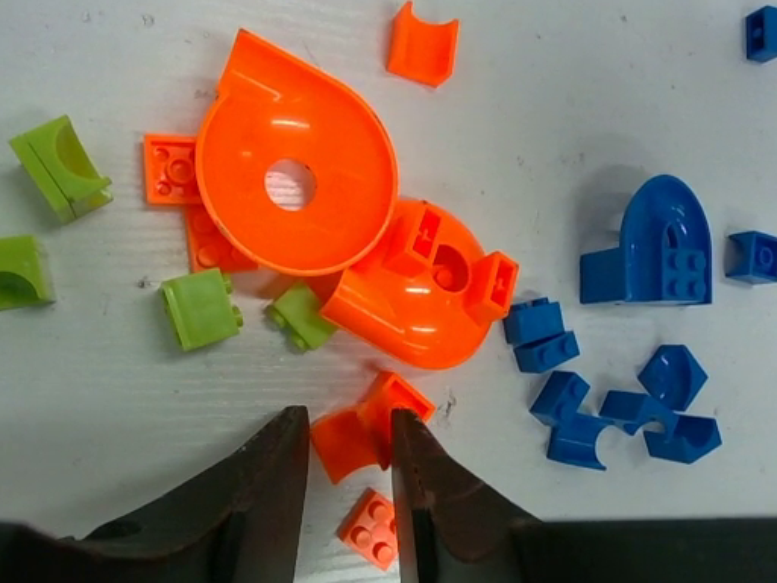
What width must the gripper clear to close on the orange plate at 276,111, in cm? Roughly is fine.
It's about 5 centimetres across.
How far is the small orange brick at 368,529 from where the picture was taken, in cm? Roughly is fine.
16 centimetres or so.
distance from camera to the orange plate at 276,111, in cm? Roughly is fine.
Approximately 14 centimetres.
